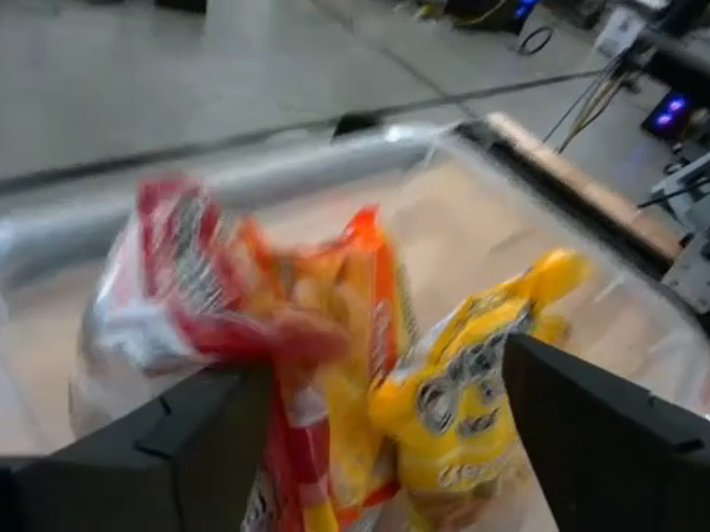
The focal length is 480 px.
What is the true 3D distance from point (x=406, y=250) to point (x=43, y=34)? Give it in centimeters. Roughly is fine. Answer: 248 cm
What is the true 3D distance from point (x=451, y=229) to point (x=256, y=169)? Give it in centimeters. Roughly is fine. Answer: 20 cm
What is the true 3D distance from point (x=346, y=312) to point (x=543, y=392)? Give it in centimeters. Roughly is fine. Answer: 12 cm
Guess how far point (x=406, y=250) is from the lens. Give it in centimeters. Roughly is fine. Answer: 44 cm
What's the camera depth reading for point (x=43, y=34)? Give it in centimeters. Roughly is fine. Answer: 215 cm
